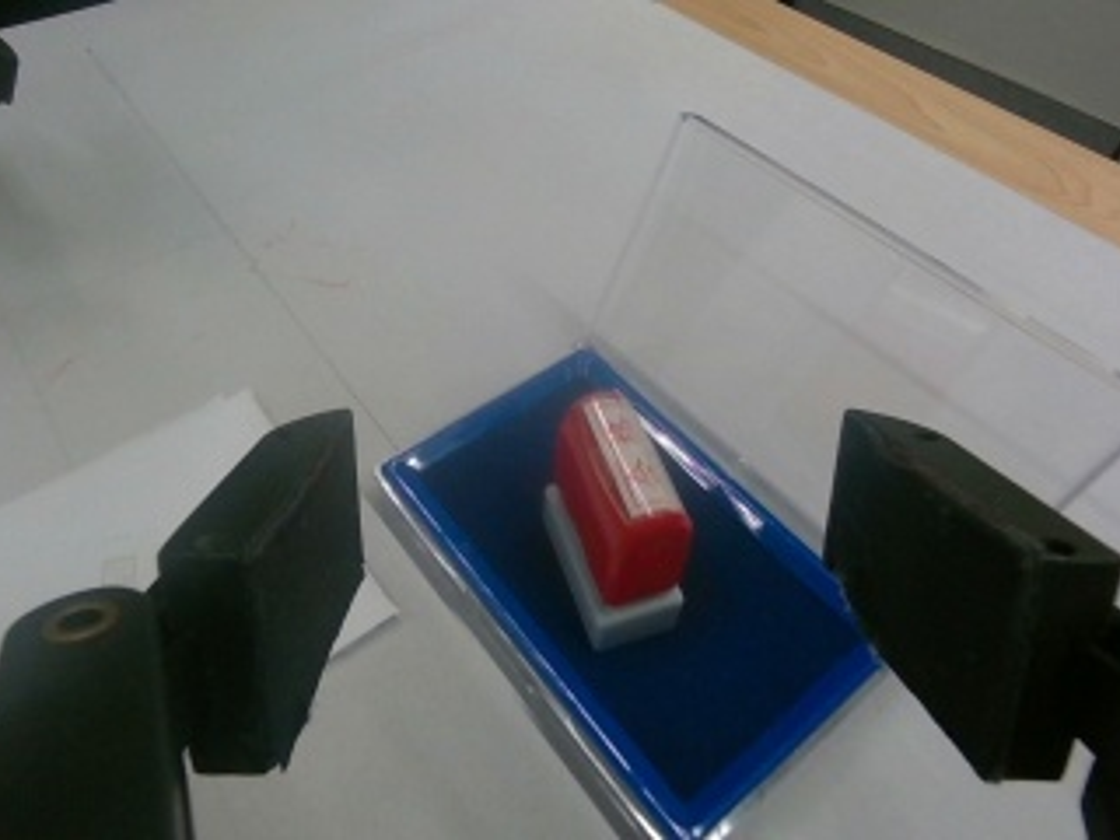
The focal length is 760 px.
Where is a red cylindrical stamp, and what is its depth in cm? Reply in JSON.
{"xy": [635, 526], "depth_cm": 16.1}
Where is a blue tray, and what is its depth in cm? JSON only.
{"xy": [694, 705], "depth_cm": 18.9}
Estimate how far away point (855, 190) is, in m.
0.34
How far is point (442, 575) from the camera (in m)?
0.22
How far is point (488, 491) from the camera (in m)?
0.23
